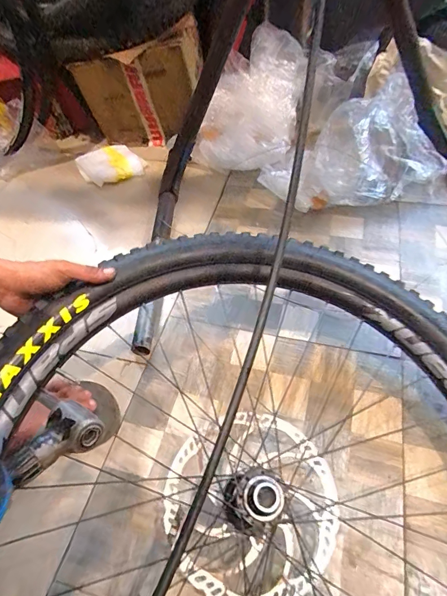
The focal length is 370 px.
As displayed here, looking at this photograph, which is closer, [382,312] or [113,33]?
[382,312]

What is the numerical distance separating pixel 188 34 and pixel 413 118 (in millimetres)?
573

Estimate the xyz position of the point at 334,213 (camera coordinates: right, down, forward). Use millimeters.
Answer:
(238, -181, 799)

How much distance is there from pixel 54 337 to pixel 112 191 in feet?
1.917

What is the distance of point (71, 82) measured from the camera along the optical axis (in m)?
1.007

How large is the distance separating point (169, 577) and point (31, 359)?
27.0 centimetres

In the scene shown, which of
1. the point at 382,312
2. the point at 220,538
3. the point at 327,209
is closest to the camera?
the point at 220,538

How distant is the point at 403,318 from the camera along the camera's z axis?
50.6cm

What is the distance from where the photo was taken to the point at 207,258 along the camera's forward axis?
533 mm

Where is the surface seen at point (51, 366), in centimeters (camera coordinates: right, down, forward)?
(-20.4, 8.2, 44.6)

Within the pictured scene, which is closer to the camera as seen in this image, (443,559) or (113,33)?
(443,559)

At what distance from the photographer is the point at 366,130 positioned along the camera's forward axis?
727 mm

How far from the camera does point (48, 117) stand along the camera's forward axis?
1113 millimetres

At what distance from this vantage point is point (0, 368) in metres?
0.422

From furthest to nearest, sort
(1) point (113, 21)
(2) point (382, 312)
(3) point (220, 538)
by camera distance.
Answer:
1. (1) point (113, 21)
2. (2) point (382, 312)
3. (3) point (220, 538)

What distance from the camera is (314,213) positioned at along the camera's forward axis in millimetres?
806

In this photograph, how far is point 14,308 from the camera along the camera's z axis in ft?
1.507

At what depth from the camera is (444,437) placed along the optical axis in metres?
0.517

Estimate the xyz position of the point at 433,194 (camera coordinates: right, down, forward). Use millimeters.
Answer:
(446, -219, 795)

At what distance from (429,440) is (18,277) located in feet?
1.881

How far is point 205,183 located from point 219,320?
0.444 meters

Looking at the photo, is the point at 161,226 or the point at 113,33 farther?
the point at 113,33

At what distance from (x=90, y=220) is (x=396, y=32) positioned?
2.586 ft
